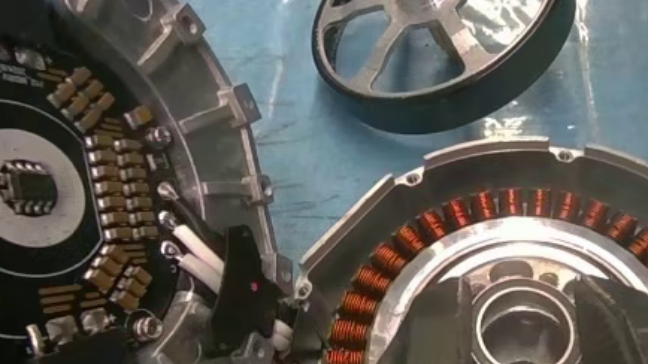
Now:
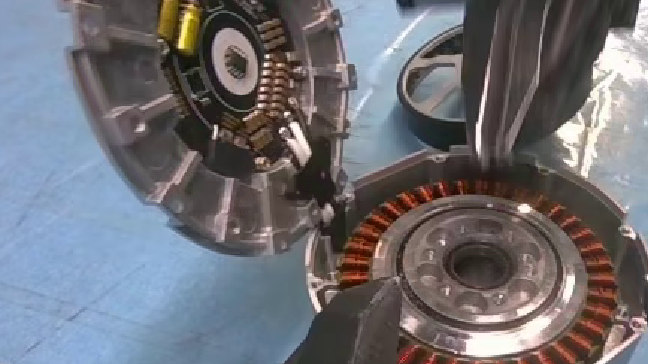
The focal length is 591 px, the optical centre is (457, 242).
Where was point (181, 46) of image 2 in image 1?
out of view
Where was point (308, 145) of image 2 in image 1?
[215, 253]
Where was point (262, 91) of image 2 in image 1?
[102, 209]
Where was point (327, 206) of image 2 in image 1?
[277, 326]
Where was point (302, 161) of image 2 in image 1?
[214, 285]
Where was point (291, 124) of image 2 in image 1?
[177, 230]
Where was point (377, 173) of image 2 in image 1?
[332, 237]
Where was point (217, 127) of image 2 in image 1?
[35, 328]
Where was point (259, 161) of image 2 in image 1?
[141, 328]
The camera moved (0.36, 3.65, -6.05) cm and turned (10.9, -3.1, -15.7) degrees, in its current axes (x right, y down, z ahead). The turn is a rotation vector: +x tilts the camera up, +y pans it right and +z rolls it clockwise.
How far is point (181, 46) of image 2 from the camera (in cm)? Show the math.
Same point in image 1: out of view, so can't triangulate
Estimated depth ≈ 12.2 cm
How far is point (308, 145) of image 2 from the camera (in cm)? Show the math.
Same point in image 1: (215, 253)
Lens distortion: small
Without the rotation = (215, 253) rotated by (-10.9, 3.1, 15.7) degrees = (240, 303)
Shift in y = 303 - 145 = 158 px
Pixels from centre = 303 - 242 = 61 px
Depth = (focal length * move down - pixels from centre * move ahead) / shift = (591 * 3.65 - 61 * (-6.05)) / 158 = (2157.15 - (-369.05)) / 158 = 2526.2 / 158 = 16.0 cm
